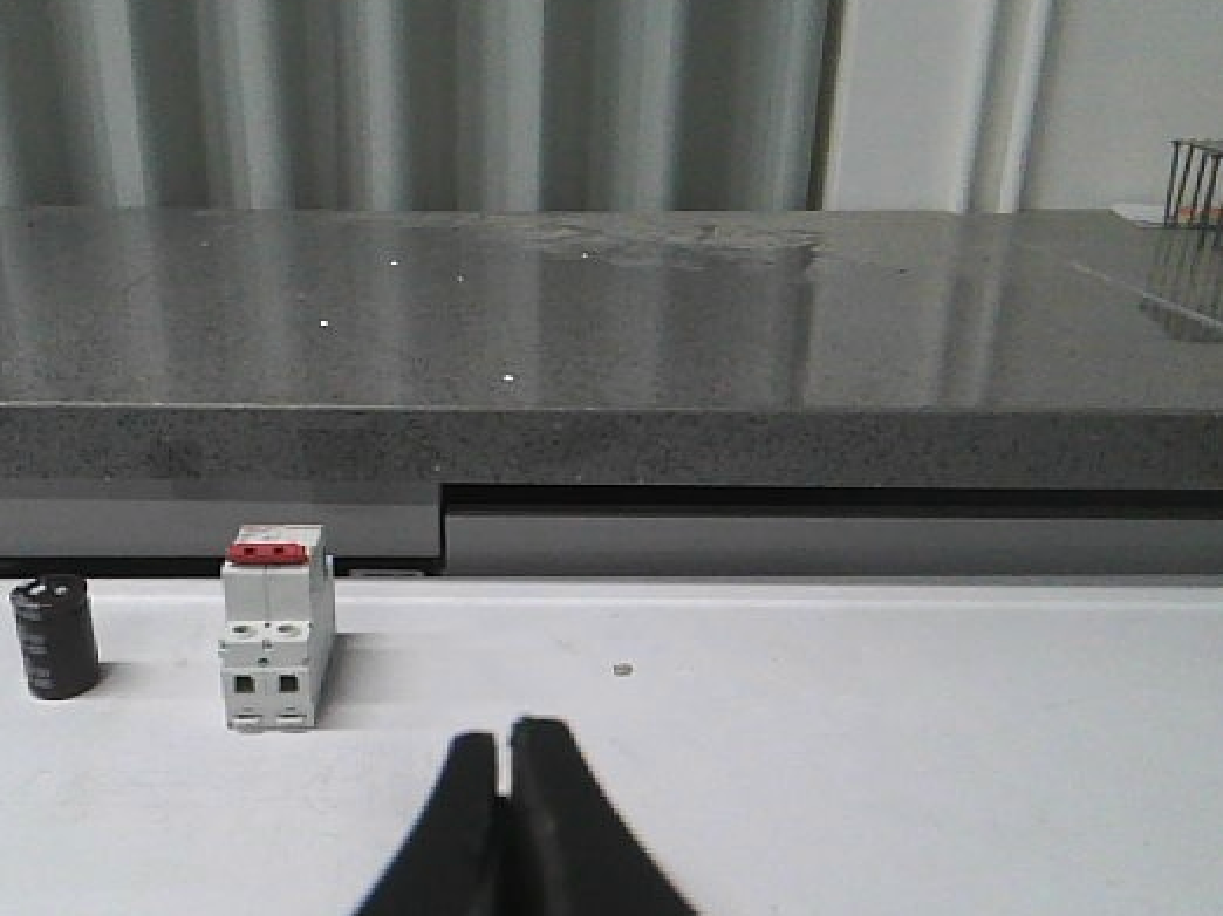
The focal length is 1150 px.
Is the horizontal gap from the breaker to the left edge bigger than half the image width?
Answer:
no
Reading the photo left to right like a line of English text, do you come to the breaker after or before the photo's centre?
Answer:
before
